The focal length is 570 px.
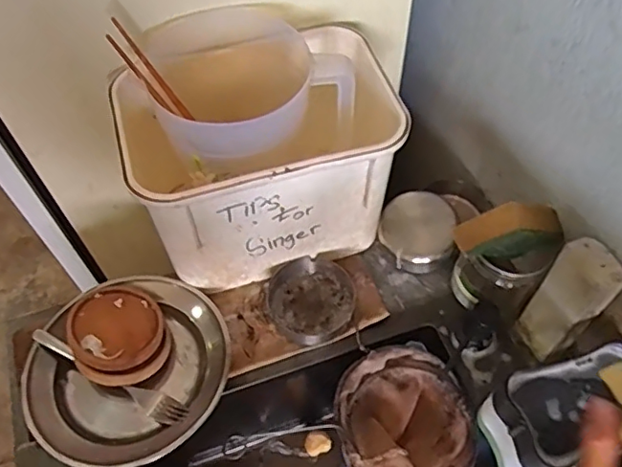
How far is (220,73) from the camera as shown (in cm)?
61.5

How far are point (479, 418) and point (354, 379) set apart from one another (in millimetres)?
134

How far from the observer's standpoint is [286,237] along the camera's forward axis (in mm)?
623

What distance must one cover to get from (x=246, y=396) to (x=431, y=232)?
1.201 feet

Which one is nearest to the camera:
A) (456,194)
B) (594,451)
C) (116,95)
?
(594,451)

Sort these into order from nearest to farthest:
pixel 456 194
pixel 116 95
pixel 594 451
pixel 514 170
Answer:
pixel 594 451
pixel 116 95
pixel 514 170
pixel 456 194

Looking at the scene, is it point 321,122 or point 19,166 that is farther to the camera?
point 19,166

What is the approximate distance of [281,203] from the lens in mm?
569

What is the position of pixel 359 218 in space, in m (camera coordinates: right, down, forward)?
(0.054, -0.017, 0.638)

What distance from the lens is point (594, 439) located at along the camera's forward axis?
0.37 m

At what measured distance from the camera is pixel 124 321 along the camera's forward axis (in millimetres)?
619

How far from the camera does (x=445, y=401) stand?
599 millimetres

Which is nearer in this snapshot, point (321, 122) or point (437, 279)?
point (321, 122)

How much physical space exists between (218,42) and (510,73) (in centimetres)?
31.4

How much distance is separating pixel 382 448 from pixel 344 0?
49.1 cm

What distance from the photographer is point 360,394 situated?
61.1cm

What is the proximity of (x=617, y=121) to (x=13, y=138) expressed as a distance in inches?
24.55

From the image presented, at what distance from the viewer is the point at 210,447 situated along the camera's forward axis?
78.7 cm

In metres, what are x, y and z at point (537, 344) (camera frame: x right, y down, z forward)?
(0.250, 0.123, 0.627)

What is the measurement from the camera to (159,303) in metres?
0.65

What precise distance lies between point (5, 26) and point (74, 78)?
8.6 cm

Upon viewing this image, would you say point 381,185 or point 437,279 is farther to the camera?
point 437,279

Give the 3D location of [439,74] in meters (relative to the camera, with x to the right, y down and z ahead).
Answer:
(0.170, -0.211, 0.750)
